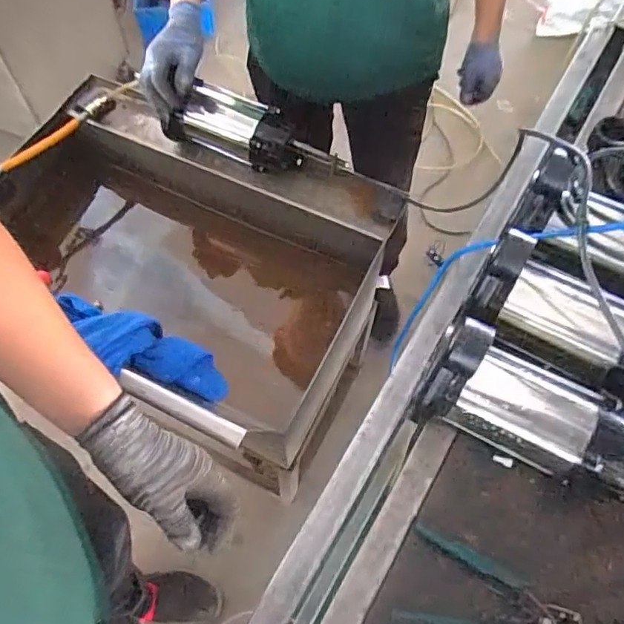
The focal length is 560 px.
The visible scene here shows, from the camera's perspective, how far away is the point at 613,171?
0.79m

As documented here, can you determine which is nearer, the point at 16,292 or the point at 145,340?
the point at 16,292

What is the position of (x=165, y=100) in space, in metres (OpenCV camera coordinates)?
(-0.245, -0.350, 0.933)

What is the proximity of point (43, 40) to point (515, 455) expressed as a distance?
1.73 meters

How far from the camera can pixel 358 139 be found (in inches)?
48.96

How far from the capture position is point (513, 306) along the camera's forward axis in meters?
0.68

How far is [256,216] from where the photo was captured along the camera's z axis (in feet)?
3.53

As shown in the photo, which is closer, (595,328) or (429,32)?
(595,328)

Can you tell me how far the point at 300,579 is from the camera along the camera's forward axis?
23.45 inches

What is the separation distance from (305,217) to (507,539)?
61.8 cm

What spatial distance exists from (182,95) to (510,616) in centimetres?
86.0

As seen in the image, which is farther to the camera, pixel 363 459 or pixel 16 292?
pixel 363 459

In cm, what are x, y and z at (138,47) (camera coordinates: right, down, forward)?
(-66.1, -99.8, 212.6)

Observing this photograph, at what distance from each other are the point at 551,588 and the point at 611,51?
91.0 centimetres

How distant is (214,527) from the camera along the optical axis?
502 mm

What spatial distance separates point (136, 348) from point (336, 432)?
0.89m

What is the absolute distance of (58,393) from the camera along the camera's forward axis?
45.9cm

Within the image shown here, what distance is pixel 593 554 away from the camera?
1.988ft

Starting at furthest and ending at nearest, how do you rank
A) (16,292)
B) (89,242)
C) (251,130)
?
(89,242) → (251,130) → (16,292)

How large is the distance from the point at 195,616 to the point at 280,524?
275 mm

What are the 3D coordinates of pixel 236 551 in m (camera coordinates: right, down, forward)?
(-0.181, 0.566, 1.289)

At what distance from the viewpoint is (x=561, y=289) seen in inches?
26.98

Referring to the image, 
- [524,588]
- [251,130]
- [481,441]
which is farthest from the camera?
[251,130]
